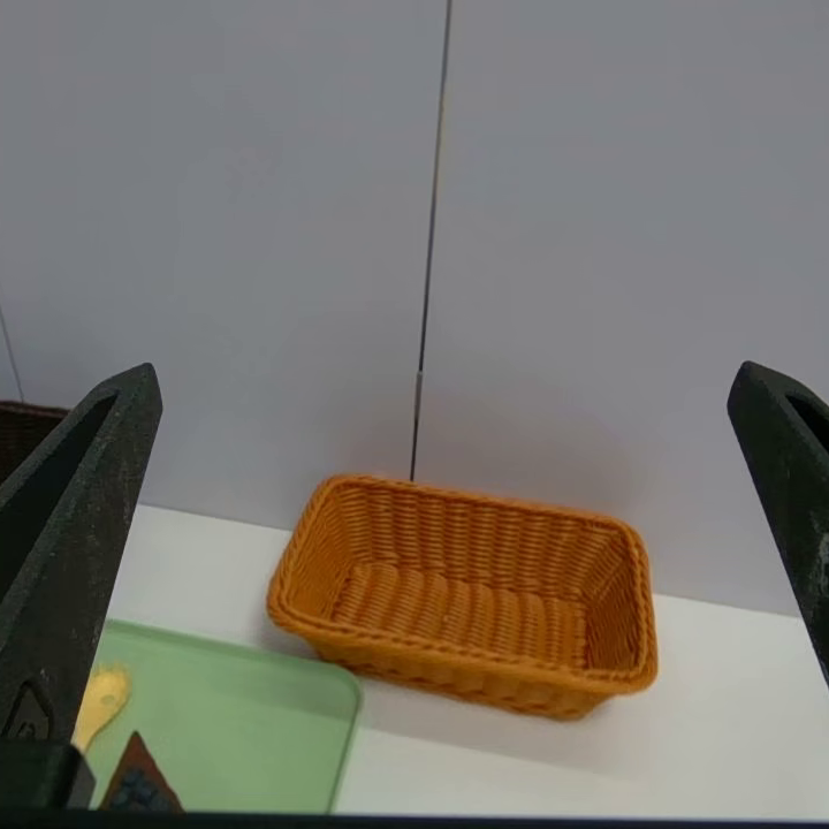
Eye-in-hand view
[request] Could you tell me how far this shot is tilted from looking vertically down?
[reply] 57 deg
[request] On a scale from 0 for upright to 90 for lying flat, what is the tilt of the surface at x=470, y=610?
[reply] 90 deg
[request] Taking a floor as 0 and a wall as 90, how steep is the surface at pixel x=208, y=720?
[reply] 1 deg
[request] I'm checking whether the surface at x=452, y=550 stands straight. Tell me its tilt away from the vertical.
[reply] 16 deg
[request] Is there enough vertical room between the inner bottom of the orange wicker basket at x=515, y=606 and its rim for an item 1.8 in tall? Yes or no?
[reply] yes
